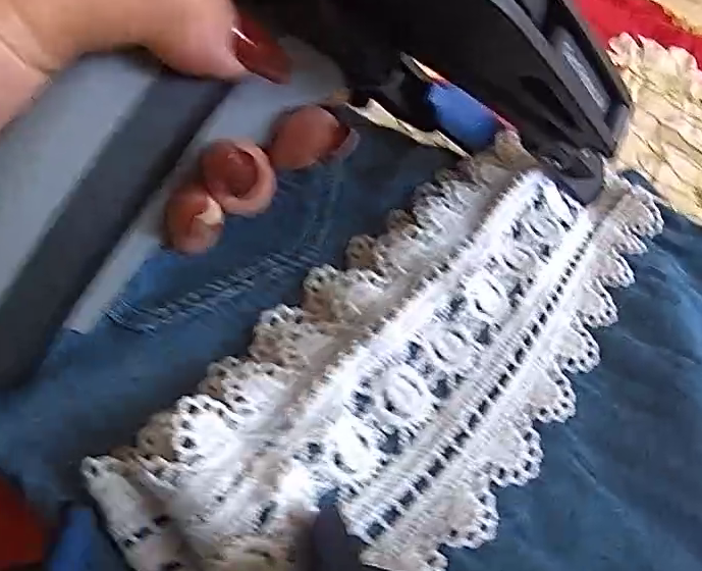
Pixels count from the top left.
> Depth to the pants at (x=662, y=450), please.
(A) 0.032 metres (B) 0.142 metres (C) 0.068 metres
(B) 0.142 metres
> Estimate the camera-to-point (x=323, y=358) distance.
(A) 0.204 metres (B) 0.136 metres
(B) 0.136 metres
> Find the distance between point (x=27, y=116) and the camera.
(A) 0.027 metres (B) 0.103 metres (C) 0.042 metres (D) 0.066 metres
(B) 0.103 metres
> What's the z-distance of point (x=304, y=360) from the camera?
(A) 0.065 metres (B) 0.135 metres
(B) 0.135 metres
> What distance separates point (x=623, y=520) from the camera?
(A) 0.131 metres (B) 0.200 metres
(A) 0.131 metres
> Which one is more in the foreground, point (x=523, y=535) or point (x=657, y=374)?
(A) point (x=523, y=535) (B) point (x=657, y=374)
(A) point (x=523, y=535)
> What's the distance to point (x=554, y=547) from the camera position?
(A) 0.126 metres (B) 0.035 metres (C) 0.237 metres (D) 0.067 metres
(A) 0.126 metres
